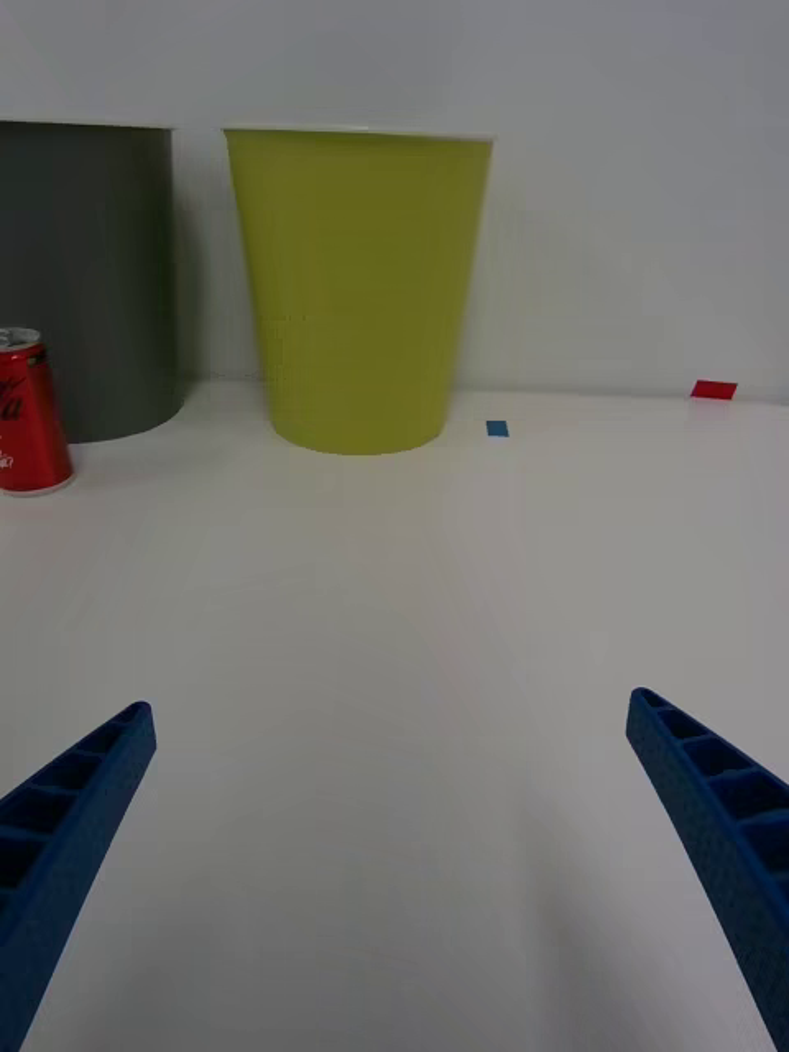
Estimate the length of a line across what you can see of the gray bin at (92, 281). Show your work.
Physical size ≈ 22.7 cm
Opposite edges: (79, 126), (97, 441)
Size in the image = √((97 - 79)² + (441 - 126)²) = 316 px
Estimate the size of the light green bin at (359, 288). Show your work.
Physical size ≈ 22.9 cm
Opposite edges: (349, 454), (357, 131)
Size in the image = √((357 - 349)² + (454 - 131)²) = 323 px
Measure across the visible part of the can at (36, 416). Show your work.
Physical size ≈ 10.7 cm
Opposite edges: (36, 331), (36, 490)
Size in the image = 490 - 331 = 159 px
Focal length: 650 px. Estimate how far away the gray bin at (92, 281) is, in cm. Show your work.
Distance from the camera = focal length × physical size / size in the image = 650 × 22.7 / 316 = 46.7 cm
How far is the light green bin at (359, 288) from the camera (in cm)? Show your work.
Distance from the camera = focal length × physical size / size in the image = 650 × 22.9 / 323 = 46.1 cm
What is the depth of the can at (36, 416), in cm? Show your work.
Distance from the camera = focal length × physical size / size in the image = 650 × 10.7 / 159 = 43.7 cm
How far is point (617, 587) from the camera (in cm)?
38.0
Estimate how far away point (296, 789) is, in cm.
25.5
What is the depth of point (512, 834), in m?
0.242
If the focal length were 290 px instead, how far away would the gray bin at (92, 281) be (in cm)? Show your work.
Distance from the camera = focal length × physical size / size in the image = 290 × 22.7 / 316 = 20.8 cm
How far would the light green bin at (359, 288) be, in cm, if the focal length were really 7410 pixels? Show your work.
Distance from the camera = focal length × physical size / size in the image = 7410 × 22.9 / 323 = 525.4 cm
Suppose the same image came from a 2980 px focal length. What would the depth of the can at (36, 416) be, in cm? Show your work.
Distance from the camera = focal length × physical size / size in the image = 2980 × 10.7 / 159 = 200.5 cm
